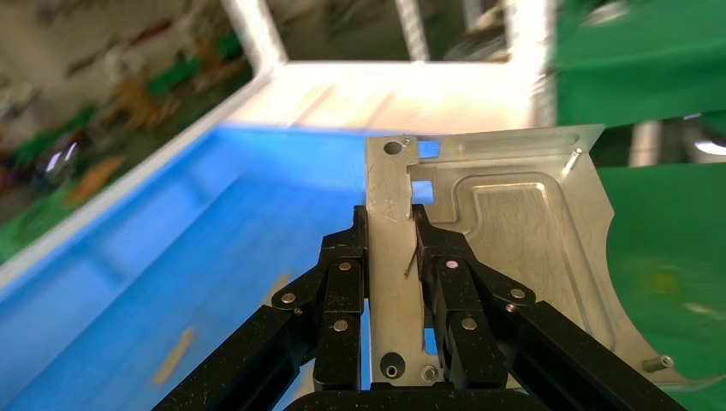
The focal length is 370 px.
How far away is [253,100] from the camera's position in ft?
3.068

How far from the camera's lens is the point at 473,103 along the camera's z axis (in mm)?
632

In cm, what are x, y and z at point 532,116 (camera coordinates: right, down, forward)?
(24.5, -13.6, 54.0)

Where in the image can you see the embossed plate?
(514, 230)

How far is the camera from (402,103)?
72.5 cm

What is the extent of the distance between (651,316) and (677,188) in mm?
308

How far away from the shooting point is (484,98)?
634 mm

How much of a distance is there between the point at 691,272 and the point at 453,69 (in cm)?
53.3

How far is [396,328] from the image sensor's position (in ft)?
0.436

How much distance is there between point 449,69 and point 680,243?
50.9 centimetres

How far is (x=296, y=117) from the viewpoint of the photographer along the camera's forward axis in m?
0.809

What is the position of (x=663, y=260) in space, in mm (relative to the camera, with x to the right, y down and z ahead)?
(468, 79, 575)

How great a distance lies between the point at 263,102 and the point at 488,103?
0.545m

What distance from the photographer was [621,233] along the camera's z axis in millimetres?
642

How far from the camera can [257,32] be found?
0.883 m
